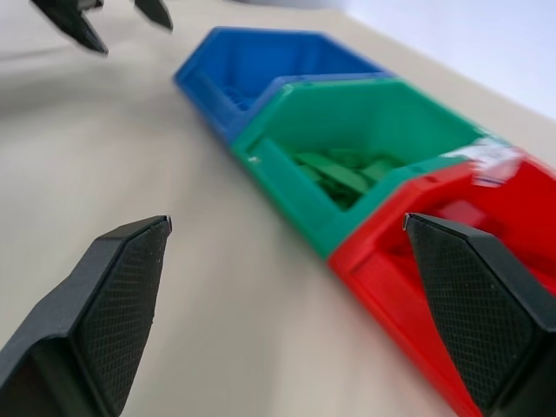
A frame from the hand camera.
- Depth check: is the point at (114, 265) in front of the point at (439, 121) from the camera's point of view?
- Yes.
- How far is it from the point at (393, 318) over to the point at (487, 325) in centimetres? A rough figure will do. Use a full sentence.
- The point at (393, 318) and the point at (487, 325) are 13 cm apart.
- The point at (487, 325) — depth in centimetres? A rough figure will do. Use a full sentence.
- The photo places the point at (487, 325) at a depth of 7 cm.
